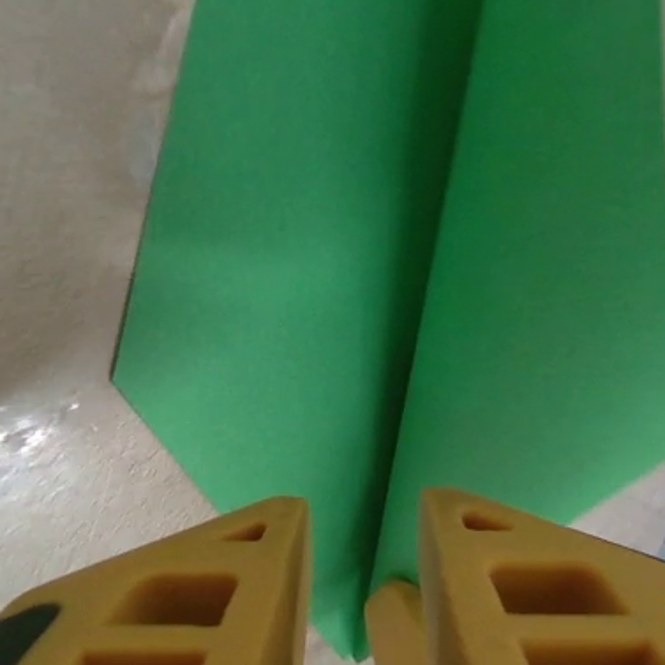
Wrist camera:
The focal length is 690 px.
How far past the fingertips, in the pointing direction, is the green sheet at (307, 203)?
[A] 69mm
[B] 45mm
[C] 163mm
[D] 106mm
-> [B]
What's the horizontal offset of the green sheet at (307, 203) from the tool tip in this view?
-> 9mm left
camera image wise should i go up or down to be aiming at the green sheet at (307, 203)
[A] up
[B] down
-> [A]
